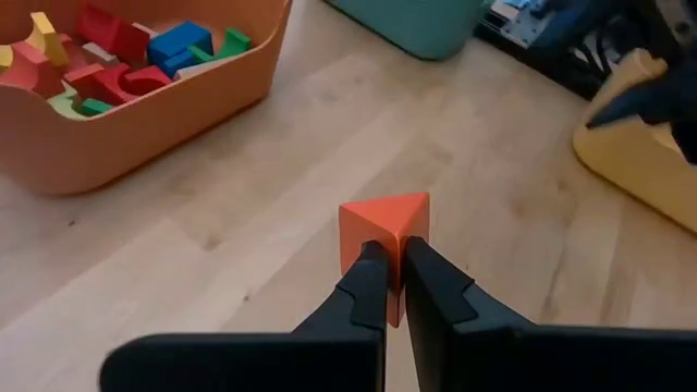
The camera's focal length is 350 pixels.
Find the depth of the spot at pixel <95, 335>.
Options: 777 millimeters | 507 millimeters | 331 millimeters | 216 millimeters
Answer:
216 millimeters
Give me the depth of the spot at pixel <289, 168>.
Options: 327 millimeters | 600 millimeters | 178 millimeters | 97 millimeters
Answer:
327 millimeters
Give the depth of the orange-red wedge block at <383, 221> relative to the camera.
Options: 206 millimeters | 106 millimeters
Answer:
106 millimeters
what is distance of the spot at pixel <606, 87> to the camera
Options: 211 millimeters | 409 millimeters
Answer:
409 millimeters
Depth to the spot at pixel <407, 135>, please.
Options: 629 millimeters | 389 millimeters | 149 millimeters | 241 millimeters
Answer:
389 millimeters
